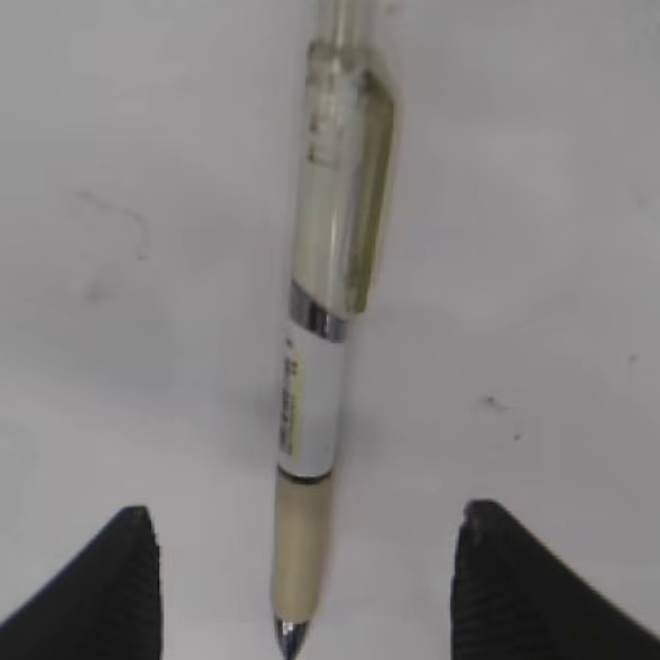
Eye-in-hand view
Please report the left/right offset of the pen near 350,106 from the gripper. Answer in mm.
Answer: right: 9 mm
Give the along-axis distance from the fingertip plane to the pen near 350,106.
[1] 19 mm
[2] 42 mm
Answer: [2]
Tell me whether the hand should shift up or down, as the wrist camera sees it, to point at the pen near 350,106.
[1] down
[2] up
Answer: [2]
